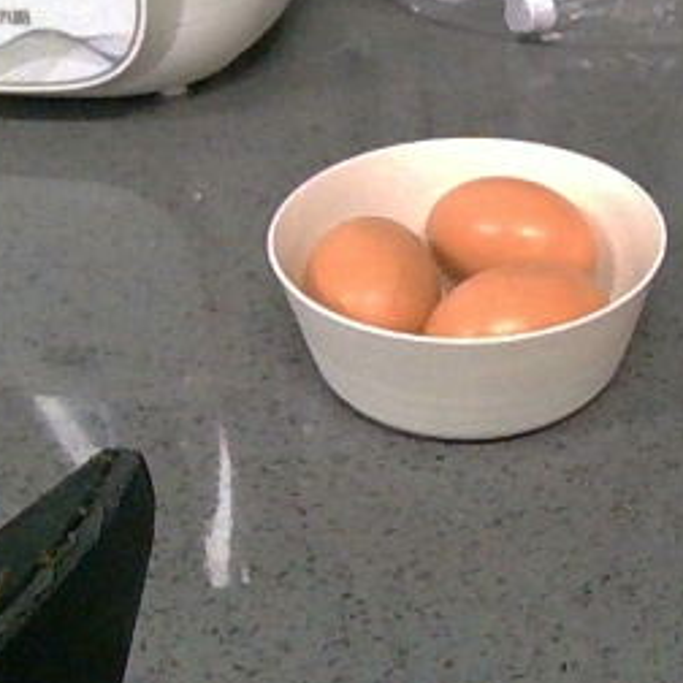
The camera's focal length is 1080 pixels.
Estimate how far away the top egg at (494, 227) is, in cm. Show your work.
Real span ≈ 5.3 cm
Endpoints: (426, 231), (586, 222)
Apparent span = √((586 - 426)² + (231 - 222)²) = 160 px
Depth = focal length × real span / apparent span = 1080 × 5.3 / 160 = 35.8 cm
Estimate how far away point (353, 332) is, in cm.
28.9
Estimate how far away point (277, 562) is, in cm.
27.5
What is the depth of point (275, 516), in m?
0.288
